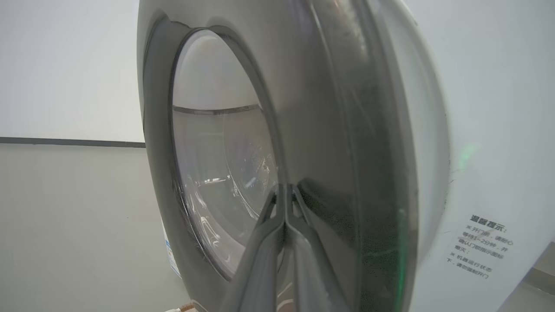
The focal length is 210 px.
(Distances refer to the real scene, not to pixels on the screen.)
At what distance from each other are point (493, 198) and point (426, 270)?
0.085m

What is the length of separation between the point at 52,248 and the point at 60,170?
655mm

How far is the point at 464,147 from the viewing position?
13.8 cm

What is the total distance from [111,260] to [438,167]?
0.864 m

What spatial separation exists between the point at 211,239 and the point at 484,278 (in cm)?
32.6

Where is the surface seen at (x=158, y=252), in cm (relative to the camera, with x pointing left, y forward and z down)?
(39.1, 69.7, 32.8)

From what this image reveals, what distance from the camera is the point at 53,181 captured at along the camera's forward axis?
99.3 cm

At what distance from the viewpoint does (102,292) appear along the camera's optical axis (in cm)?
55.1

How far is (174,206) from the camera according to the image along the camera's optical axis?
1.207 feet

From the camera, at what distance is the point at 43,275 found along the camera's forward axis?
556 millimetres

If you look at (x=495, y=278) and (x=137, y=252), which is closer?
(x=495, y=278)

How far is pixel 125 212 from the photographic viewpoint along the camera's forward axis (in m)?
0.854

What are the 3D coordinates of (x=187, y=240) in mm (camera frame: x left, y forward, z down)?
(148, 355, 145)

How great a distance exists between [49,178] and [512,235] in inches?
61.61

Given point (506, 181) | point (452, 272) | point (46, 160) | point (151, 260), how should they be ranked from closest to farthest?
point (506, 181), point (452, 272), point (151, 260), point (46, 160)

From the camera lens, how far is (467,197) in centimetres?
14.3

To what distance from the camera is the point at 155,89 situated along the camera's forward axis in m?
0.303

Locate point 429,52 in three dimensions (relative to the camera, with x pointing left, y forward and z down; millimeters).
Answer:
(-103, 140, -68)

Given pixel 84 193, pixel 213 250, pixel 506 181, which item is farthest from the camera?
pixel 84 193

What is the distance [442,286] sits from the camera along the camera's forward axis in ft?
0.541

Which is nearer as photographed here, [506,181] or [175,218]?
[506,181]

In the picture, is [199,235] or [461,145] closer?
[461,145]

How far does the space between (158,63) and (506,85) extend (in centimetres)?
32.9
